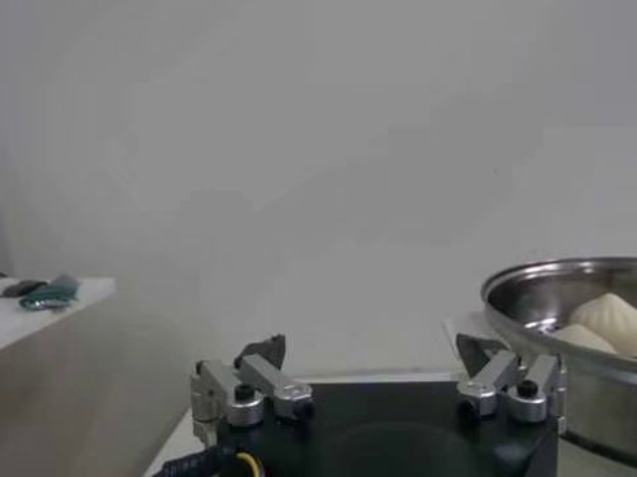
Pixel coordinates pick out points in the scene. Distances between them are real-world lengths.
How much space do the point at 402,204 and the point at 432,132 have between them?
4.57 inches

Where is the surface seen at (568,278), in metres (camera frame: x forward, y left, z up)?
(0.476, -0.294, -0.046)

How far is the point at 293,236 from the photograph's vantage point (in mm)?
684

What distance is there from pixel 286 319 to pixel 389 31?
18.57 inches

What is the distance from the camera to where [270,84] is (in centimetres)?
64.1

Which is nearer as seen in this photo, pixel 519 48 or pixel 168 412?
pixel 519 48

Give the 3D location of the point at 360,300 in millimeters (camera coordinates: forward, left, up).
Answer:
(695, -69, -101)

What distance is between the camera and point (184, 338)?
73.5 cm

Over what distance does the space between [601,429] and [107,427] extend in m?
0.787

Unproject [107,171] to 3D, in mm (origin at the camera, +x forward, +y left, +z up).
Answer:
(690, 328, 104)

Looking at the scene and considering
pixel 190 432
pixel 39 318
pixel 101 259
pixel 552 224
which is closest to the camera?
pixel 39 318

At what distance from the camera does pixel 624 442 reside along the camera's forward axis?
25.3 cm

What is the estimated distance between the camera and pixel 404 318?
27.34 inches

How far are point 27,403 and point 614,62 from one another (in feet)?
3.625

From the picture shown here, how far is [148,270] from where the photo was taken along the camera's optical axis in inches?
28.21

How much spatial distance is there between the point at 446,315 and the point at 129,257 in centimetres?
52.8

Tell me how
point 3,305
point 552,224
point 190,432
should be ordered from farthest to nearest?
point 552,224, point 190,432, point 3,305

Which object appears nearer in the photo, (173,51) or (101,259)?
(173,51)

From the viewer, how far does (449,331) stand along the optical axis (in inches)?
15.11

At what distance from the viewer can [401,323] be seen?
2.287ft

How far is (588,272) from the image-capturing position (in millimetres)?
475

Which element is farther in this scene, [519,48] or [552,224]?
[552,224]

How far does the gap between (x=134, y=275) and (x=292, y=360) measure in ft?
0.973
